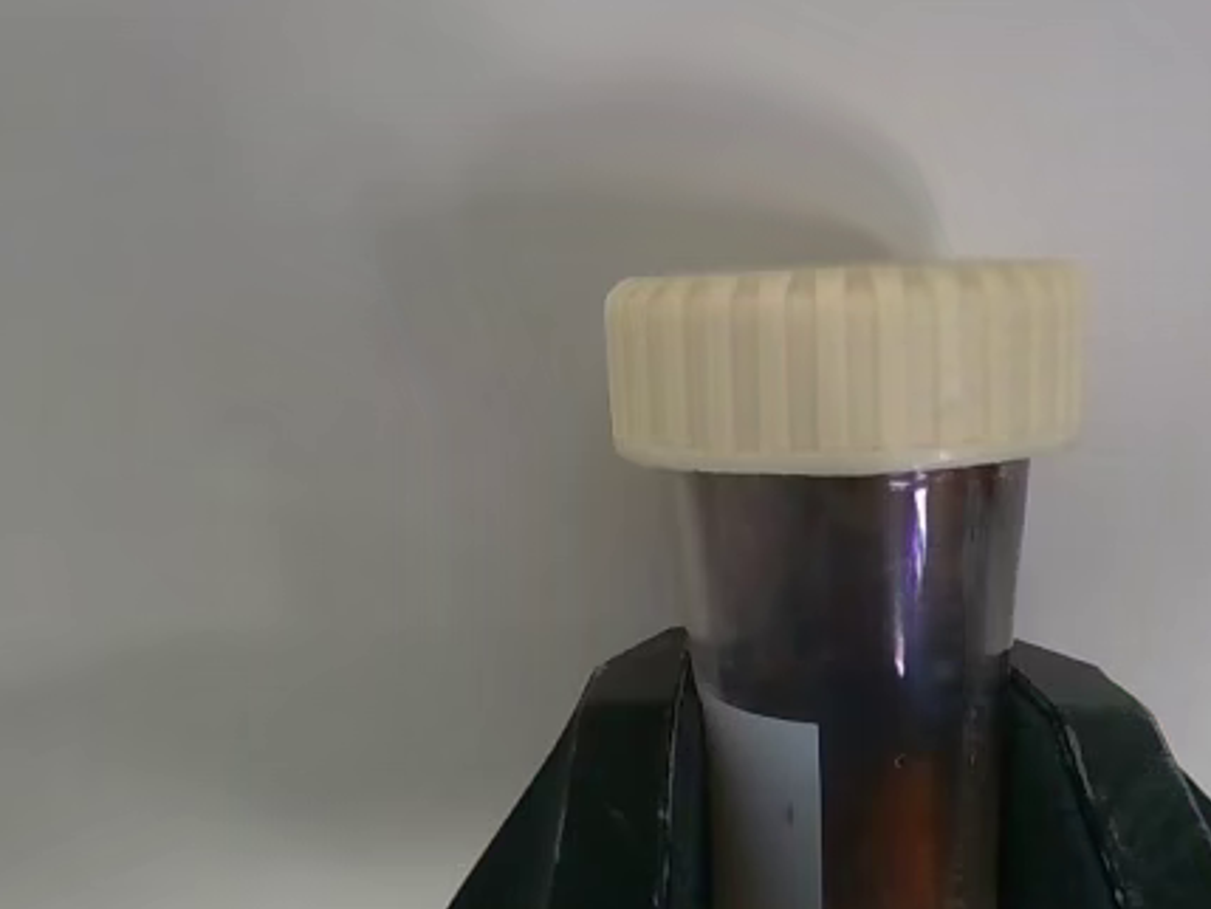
open gripper how much for the cream cap @ (x=848, y=368)?
Answer:
Close to 1.3 centimetres.
Need depth of the cream cap @ (x=848, y=368) from the camera.
Answer:
It's roughly 6.8 centimetres from the lens.
longest dimension the cream cap @ (x=848, y=368)
Answer:
I'd say 3.2 centimetres.
